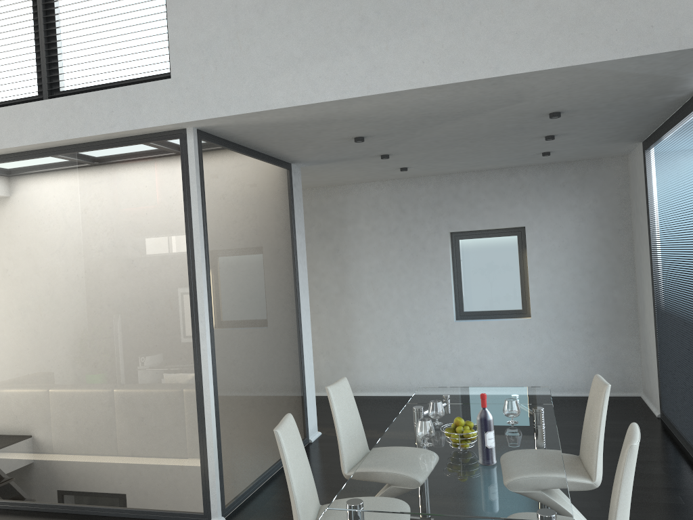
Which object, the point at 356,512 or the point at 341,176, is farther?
the point at 341,176

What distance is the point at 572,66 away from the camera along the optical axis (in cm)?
327

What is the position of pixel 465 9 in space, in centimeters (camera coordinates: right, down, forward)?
(67, -142, 341)

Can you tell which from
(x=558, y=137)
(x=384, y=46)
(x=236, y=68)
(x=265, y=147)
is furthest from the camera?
(x=558, y=137)

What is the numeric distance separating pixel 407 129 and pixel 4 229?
3165 millimetres

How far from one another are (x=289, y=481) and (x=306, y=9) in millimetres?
2708

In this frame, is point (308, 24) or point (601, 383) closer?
point (601, 383)

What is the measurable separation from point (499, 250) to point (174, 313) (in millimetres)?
4466

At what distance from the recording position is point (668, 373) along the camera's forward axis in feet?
17.6

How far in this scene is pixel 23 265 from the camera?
4512 mm

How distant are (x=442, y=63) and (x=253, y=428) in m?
3.02

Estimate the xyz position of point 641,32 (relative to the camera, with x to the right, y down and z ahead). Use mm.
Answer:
(1551, -1195, 3150)

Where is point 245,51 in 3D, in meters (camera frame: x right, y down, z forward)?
(-0.64, -1.32, 3.80)

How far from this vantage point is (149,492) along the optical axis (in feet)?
13.9

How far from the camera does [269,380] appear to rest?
5012 millimetres

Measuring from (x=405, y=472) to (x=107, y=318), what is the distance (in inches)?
101

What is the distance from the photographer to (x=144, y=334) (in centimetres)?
422

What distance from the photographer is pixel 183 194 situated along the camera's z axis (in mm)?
4112

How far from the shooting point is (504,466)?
108 inches

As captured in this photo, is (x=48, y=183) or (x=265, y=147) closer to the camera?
(x=48, y=183)

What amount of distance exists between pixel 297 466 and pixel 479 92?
2406 mm

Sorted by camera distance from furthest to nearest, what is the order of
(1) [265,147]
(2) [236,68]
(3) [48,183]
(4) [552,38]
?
(1) [265,147], (3) [48,183], (2) [236,68], (4) [552,38]

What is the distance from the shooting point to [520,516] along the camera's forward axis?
2.23 m
